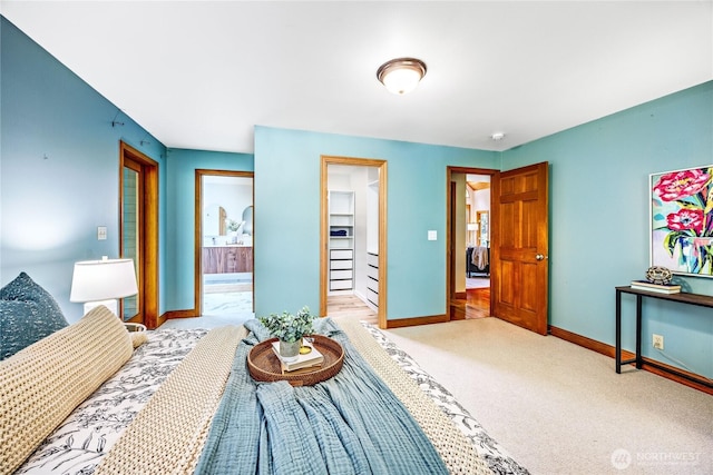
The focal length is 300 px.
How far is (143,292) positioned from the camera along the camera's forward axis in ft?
12.3

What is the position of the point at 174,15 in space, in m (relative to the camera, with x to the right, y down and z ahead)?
(-0.97, -1.19, 1.58)

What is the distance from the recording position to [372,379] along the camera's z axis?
1.20 m

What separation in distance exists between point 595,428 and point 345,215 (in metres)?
4.72

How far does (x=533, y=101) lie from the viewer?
2664 mm

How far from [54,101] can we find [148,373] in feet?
6.27

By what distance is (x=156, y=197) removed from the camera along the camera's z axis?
378 centimetres

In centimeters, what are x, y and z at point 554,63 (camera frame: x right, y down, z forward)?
(137, -121, 206)

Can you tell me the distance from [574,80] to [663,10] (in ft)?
2.34

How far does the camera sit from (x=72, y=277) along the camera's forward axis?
6.87 feet

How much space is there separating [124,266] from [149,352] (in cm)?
88

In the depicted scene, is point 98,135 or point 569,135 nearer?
point 98,135

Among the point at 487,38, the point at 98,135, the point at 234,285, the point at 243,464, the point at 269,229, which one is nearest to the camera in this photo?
the point at 243,464

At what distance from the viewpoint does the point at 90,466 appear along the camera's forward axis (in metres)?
0.80

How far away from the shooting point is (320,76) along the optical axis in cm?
221

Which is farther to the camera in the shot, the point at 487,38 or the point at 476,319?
the point at 476,319

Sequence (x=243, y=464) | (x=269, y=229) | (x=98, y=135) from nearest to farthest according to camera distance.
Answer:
(x=243, y=464) → (x=98, y=135) → (x=269, y=229)

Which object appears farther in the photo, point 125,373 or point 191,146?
point 191,146

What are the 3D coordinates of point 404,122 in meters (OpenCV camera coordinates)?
(0.52, -1.23, 3.18)

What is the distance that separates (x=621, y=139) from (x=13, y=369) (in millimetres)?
4328

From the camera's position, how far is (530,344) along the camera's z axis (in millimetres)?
3260

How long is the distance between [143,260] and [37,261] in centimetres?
209

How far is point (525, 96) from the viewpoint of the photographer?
255cm
